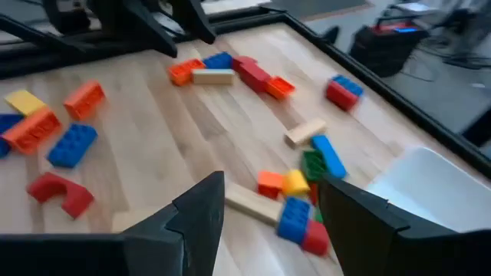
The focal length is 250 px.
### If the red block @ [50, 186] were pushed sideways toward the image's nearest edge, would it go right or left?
left

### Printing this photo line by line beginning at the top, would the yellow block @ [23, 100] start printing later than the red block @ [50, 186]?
no

